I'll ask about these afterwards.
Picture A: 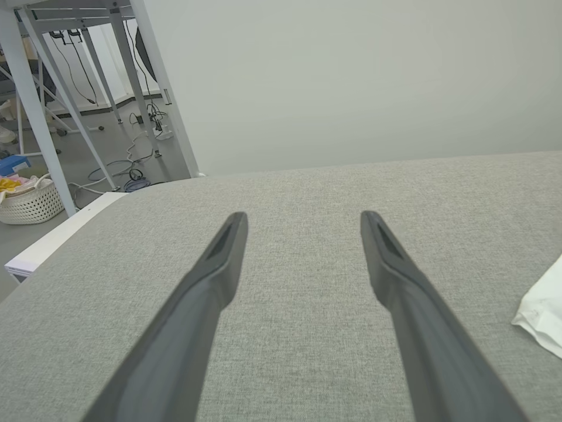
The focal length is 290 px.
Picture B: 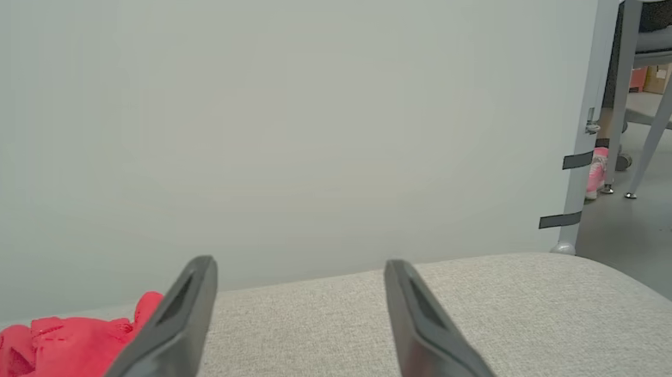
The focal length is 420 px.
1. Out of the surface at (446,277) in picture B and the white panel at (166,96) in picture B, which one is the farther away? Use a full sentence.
Between the surface at (446,277) in picture B and the white panel at (166,96) in picture B, the more distant from the lens is the white panel at (166,96) in picture B.
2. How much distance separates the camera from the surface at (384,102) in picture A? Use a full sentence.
The range from the camera to the surface at (384,102) in picture A is 58.1cm.
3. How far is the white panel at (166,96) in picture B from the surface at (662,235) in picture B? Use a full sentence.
Measured point to point, the white panel at (166,96) in picture B and the surface at (662,235) in picture B are 141.5cm apart.
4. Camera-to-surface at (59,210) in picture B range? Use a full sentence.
The surface at (59,210) in picture B sits 57.0cm from the camera.
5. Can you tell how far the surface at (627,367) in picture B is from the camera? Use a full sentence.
The estimated depth of the surface at (627,367) in picture B from the camera is 28.9cm.
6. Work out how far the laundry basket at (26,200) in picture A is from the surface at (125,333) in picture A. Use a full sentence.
Between the laundry basket at (26,200) in picture A and the surface at (125,333) in picture A, the distance is 121.9cm.
